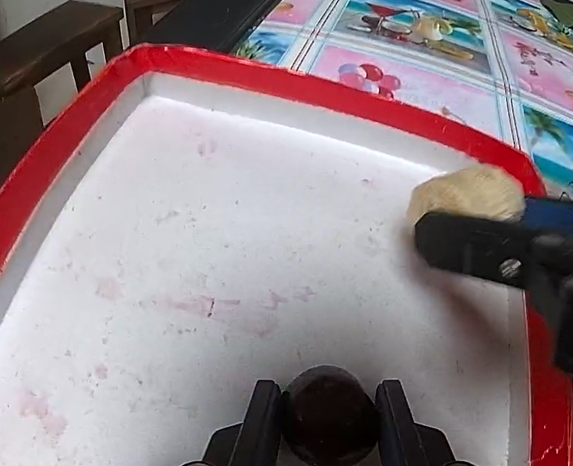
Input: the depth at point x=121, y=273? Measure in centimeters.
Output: It's 14.8 cm away.
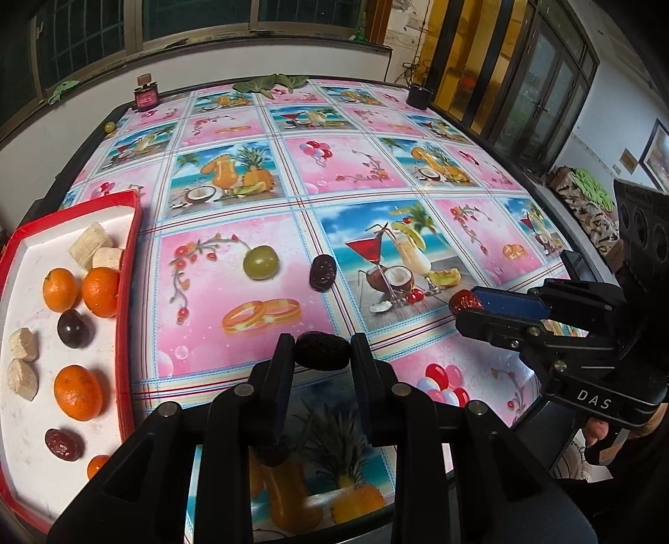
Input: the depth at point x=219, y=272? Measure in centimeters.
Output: It's 18.8 cm away.
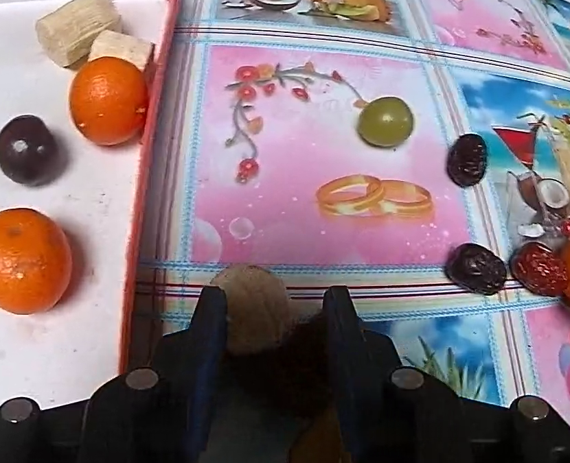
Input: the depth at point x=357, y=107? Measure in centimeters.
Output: It's 20.7 cm away.
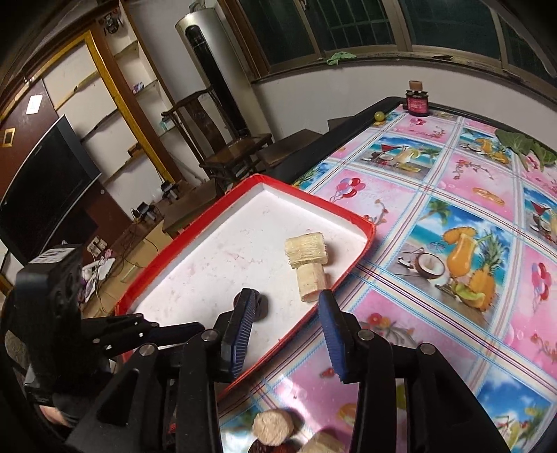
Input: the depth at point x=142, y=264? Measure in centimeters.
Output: It's 141.1 cm away.
